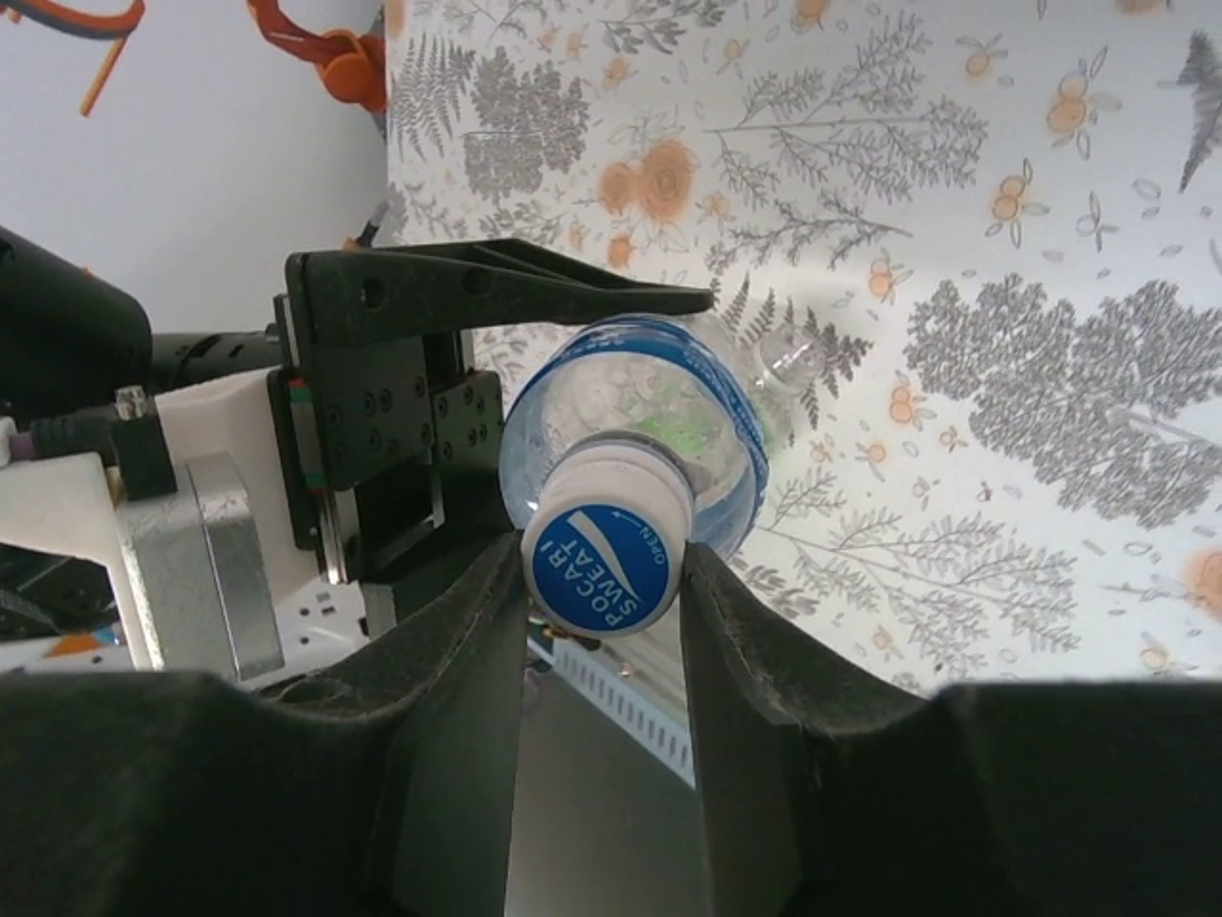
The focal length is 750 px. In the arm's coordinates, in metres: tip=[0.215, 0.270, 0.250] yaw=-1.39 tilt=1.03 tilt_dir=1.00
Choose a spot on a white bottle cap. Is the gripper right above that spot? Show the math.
White bottle cap: at (608, 533)
Where the gripper would land: (1071, 414)
Gap right in the image ≈ 0.014 m (measured parallel to the ground, though from here the point appears left of the landing spot)
Gap up in the image ≈ 0.010 m (measured parallel to the ground, though from here the point appears below the landing spot)
Image right, in the arm's axes = (cos(yaw), sin(yaw)) = (cos(-1.39), sin(-1.39)) = (0.180, -0.984)
Image up, in the arm's axes = (-sin(yaw), cos(yaw)) = (0.984, 0.180)
Move = gap right × image right + gap up × image up = 0.014 × (0.180, -0.984) + 0.010 × (0.984, 0.180) = (0.012, -0.012) m
Goal = tip + move = (0.215, 0.270) + (0.012, -0.012) = (0.227, 0.258) m
Distance to move = √(0.012² + (-0.012)²) = 0.017 m
Lined up (within 0.02 m)? 0.017 < 0.02, so yes
